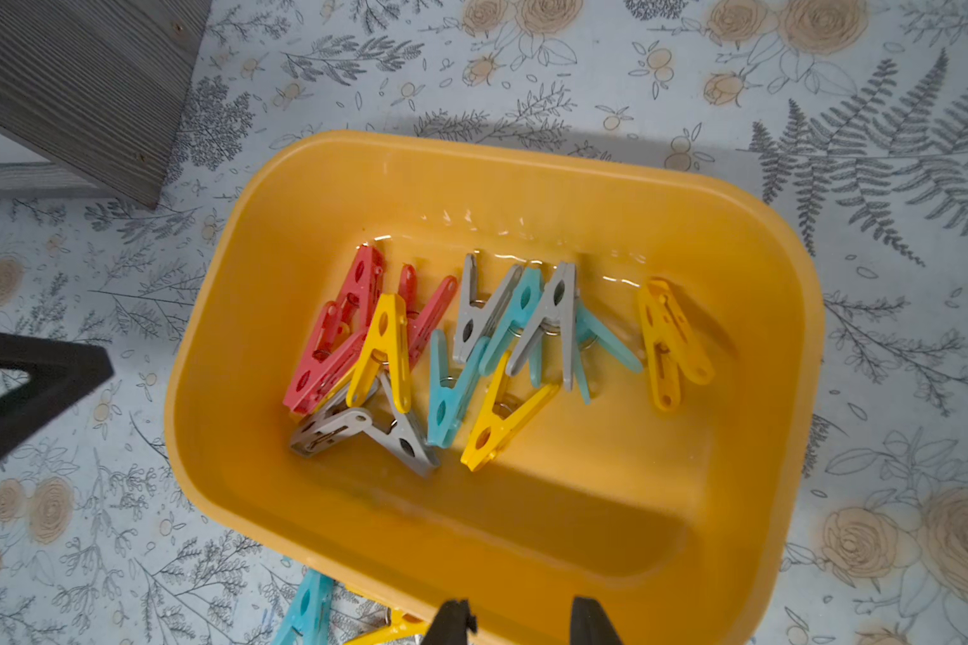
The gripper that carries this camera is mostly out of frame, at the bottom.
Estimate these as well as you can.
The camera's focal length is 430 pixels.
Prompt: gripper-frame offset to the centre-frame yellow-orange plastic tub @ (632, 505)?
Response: Right 5.2 cm, down 4.9 cm and forward 9.1 cm.

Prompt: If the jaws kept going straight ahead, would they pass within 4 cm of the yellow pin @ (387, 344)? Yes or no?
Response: No.

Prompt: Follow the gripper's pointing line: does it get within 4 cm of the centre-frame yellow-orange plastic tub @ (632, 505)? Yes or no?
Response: No.

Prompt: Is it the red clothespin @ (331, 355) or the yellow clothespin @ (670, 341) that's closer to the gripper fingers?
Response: yellow clothespin

